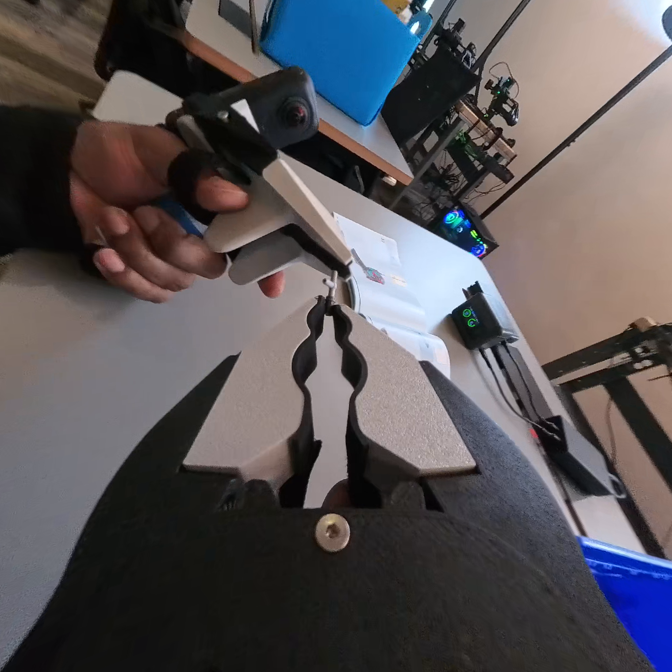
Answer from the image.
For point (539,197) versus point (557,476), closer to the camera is point (557,476).
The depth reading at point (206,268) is 0.19 m.
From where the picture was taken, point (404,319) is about 0.39 m away.
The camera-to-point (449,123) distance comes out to 2.32 m.
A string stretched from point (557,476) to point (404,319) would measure 0.32 m.
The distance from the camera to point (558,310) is 2.39 m.
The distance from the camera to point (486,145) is 2.35 m.
